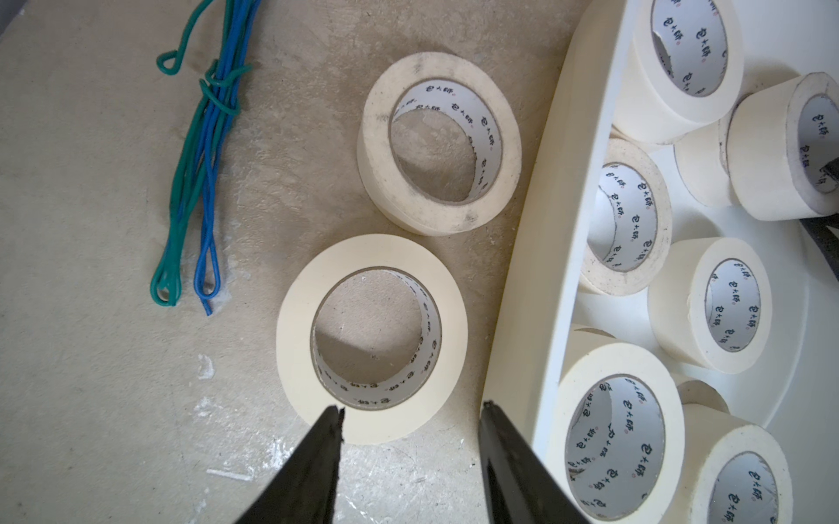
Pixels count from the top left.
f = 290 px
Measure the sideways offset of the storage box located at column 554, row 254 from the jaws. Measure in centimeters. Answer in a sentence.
The off-center distance of the storage box located at column 554, row 254 from the gripper centerline is 7.8 centimeters to the right.
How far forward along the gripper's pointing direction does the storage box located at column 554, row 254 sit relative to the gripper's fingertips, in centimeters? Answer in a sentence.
The along-axis distance from the fingertips to the storage box located at column 554, row 254 works out to 8.6 centimeters.
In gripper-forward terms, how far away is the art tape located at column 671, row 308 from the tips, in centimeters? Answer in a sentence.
Projected onto the approach axis, the distance from the fingertips to the art tape located at column 671, row 308 comes to 15.5 centimeters.
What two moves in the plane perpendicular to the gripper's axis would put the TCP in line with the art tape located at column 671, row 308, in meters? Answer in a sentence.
Aligning the claw with the art tape located at column 671, row 308 in the end effector's frame takes 0.231 meters to the right and 0.070 meters down.
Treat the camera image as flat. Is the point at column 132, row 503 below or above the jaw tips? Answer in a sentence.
In the camera image, the point at column 132, row 503 is below the jaw tips.
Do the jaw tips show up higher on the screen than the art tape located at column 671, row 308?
No.
